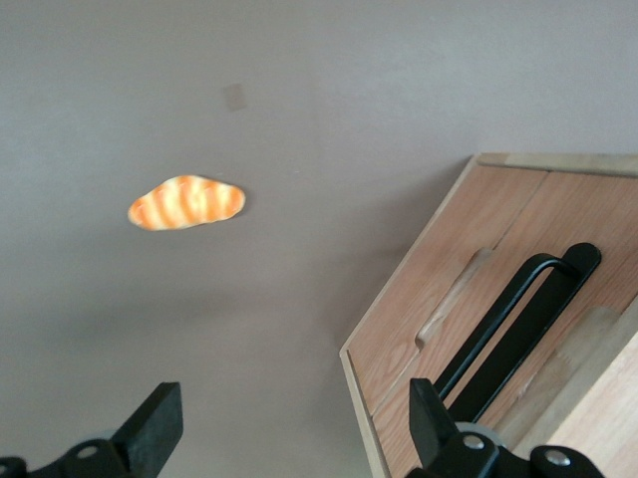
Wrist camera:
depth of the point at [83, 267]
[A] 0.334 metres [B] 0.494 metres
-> B
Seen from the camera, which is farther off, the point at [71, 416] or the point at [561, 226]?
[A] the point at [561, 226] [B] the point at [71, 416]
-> B
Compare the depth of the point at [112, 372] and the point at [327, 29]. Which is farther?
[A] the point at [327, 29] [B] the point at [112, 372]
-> B
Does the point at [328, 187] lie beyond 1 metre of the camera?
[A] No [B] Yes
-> A
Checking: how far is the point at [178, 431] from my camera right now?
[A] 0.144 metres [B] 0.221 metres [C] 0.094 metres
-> A
